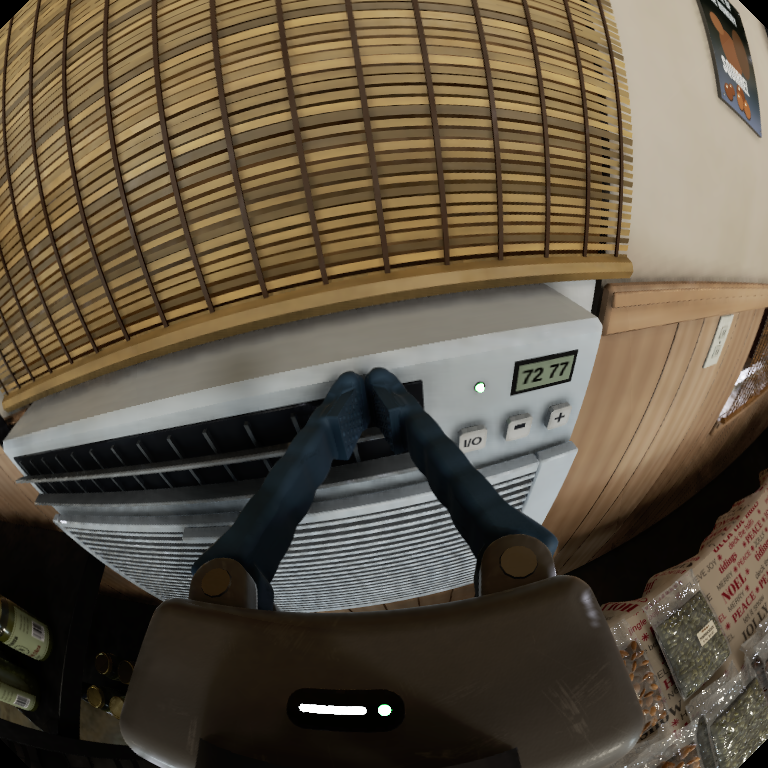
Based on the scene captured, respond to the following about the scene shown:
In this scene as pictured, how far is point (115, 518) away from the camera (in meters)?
0.23

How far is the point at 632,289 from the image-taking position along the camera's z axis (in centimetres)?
26.6

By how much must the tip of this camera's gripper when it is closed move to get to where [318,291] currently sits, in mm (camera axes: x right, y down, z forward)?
(-38, -72, 39)

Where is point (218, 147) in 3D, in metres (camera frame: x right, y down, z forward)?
(-0.111, -0.158, 0.148)

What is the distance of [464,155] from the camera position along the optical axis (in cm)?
17.7

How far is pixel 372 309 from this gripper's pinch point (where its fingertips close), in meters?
0.10

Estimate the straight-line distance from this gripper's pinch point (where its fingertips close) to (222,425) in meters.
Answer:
0.10

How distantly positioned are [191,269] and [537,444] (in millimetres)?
340

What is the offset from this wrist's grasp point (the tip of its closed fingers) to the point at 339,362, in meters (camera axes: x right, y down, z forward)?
(-0.018, -0.019, 0.014)

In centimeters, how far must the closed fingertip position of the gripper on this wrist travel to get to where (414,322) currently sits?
7.3

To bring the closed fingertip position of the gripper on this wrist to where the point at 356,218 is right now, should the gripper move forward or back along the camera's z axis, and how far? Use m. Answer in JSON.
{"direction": "forward", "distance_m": 0.020}

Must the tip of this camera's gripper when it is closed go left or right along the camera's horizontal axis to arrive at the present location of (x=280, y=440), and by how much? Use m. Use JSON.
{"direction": "left", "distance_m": 0.062}

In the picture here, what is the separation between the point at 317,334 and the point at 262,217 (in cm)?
9.4

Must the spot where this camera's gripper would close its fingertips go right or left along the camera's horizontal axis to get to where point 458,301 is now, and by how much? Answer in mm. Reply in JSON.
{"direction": "right", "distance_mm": 69}

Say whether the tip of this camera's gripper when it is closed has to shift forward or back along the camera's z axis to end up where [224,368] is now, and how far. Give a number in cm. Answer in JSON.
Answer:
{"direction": "forward", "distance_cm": 2.8}

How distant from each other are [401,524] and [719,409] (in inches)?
39.17

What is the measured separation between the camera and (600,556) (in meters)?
1.03

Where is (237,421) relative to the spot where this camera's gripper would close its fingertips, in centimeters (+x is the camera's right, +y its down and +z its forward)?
(-8.8, 1.9, 1.6)

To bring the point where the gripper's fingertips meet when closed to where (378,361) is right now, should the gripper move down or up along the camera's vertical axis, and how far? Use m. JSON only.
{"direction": "up", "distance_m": 0.019}

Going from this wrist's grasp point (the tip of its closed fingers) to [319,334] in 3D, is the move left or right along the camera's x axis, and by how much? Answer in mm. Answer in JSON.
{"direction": "left", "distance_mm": 38}
